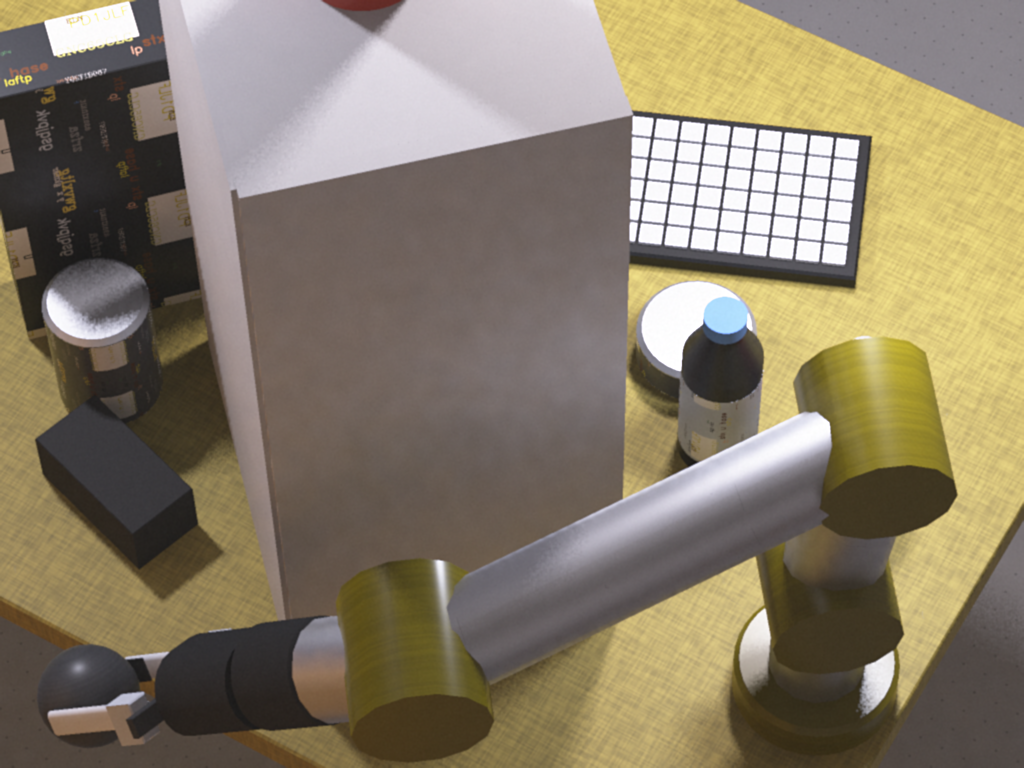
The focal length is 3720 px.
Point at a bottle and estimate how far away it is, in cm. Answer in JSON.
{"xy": [719, 382], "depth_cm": 250.1}
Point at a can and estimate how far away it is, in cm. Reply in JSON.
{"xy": [103, 337], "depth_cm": 253.6}
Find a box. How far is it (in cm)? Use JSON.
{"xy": [117, 481], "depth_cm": 254.6}
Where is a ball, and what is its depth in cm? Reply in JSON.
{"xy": [85, 687], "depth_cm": 236.8}
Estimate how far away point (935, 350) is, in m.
2.65
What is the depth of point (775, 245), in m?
2.68
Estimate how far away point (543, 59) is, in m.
2.09
